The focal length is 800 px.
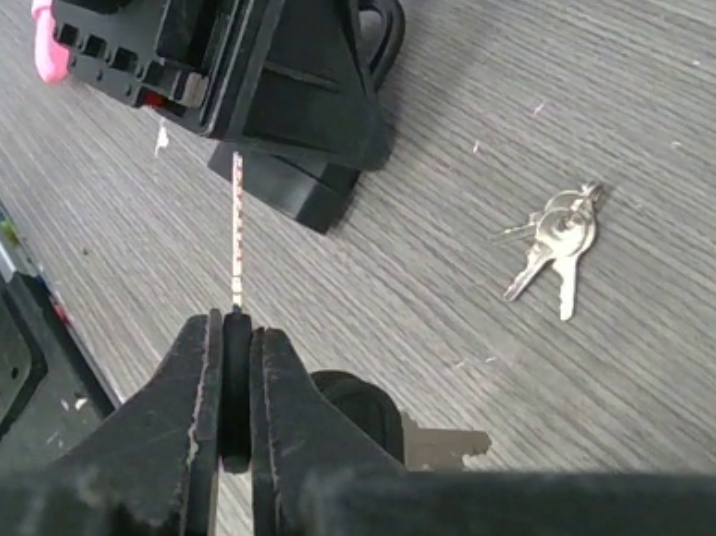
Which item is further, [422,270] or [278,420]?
[422,270]

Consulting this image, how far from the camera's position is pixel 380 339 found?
0.897 feet

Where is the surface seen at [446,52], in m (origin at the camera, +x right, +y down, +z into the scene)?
(0.030, -0.075, 0.284)

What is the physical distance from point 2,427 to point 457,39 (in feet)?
0.939

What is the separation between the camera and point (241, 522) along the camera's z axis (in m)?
0.290

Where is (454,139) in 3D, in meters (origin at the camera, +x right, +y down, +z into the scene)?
(0.031, -0.043, 0.273)

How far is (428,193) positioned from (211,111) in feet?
0.294

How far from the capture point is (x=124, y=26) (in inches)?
8.47

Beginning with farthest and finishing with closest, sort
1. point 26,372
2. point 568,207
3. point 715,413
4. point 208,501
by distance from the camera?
point 26,372, point 568,207, point 715,413, point 208,501

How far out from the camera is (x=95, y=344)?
366 mm

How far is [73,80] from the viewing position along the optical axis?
1.416 feet

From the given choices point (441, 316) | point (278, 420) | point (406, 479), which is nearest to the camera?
point (406, 479)

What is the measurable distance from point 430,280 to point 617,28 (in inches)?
3.72

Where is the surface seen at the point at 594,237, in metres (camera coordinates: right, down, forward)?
(0.066, -0.009, 0.237)

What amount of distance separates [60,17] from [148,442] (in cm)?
20.1

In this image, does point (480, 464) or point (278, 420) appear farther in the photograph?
point (480, 464)

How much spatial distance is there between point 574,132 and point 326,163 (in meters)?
0.082

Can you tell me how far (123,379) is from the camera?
1.146 feet

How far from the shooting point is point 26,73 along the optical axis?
18.48 inches

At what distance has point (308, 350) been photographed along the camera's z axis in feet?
0.954

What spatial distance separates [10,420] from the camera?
38.6 cm
